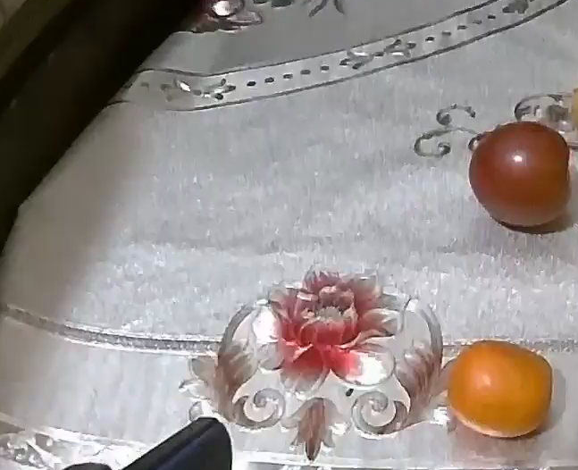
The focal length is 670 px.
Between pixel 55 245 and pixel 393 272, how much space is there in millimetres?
153

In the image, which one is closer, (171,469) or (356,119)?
(171,469)

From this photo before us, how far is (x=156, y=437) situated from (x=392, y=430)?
85 mm

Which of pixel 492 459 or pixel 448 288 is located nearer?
pixel 492 459

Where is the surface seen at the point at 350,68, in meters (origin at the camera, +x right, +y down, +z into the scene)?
(0.031, -0.091, 0.356)

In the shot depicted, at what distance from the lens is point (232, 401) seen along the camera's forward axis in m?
0.234

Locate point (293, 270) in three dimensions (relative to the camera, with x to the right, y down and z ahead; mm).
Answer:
(2, 14, 269)

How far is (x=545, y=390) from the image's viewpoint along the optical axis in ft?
0.615

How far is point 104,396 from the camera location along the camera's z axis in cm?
24.5

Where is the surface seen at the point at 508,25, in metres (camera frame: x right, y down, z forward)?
(0.121, -0.122, 0.354)

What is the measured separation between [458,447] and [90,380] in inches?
5.59

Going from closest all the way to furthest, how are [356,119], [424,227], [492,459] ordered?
[492,459]
[424,227]
[356,119]

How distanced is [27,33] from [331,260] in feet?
0.669

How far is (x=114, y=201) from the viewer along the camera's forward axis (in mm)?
314

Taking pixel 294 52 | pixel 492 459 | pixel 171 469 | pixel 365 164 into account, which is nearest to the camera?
pixel 171 469

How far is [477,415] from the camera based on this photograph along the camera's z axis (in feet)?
0.619

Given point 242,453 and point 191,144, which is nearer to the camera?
point 242,453

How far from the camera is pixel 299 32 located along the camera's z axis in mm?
392

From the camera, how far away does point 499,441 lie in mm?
199

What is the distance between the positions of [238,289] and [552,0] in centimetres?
25.9

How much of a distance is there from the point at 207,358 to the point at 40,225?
0.111 m

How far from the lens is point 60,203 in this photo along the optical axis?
0.307 metres

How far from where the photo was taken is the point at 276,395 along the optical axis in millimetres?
232
